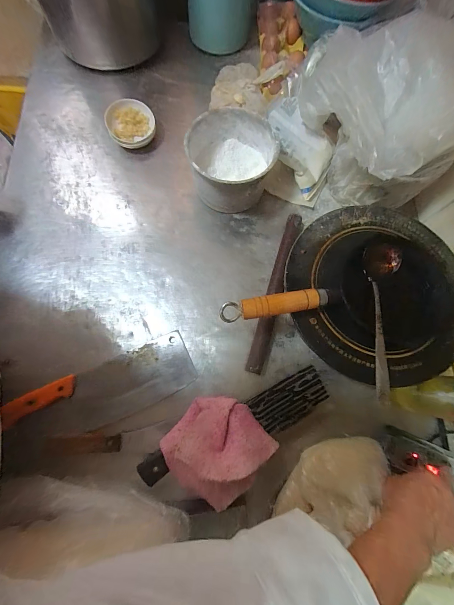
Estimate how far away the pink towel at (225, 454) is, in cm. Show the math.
Endpoints: (247, 407), (181, 485)
Actual size ≈ 14.1 cm
Size in pixels = sqrt((247 - 181)^2 + (485 - 407)^2) = 102 px
Focal length ≈ 260 px
Depth = focal length * actual size / size in pixels = 260 * 14.1 / 102 = 35.9 cm
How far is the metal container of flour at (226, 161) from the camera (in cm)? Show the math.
Endpoints: (232, 107), (232, 214)
Actual size ≈ 19.5 cm
Size in pixels = 214 - 107 = 107 px
Depth = focal length * actual size / size in pixels = 260 * 19.5 / 107 = 47.4 cm
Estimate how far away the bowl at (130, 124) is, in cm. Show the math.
Endpoints: (104, 124), (155, 124)
Actual size ≈ 10.2 cm
Size in pixels = 155 - 104 = 51 px
Depth = focal length * actual size / size in pixels = 260 * 10.2 / 51 = 52.0 cm
